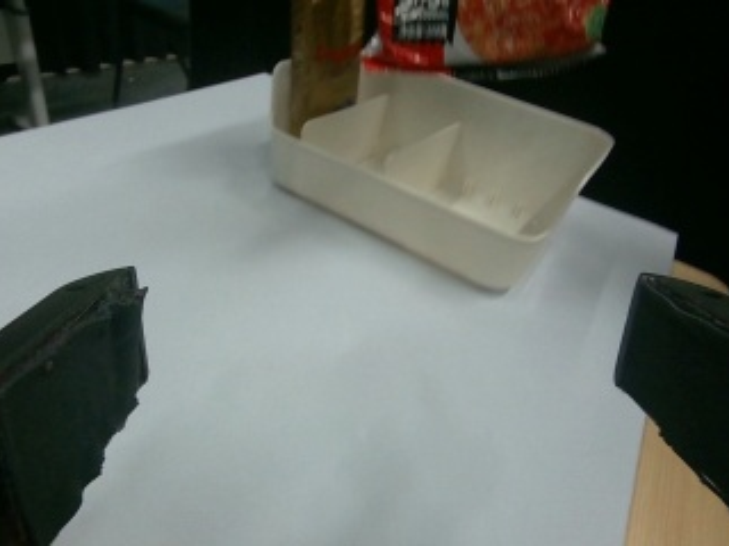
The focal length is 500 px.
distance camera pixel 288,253 13.3 inches.
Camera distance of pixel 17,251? 11.2 inches.
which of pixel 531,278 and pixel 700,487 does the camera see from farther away Pixel 531,278.
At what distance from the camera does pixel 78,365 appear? 2.6 inches.
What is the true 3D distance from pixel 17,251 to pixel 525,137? 14.7 inches.
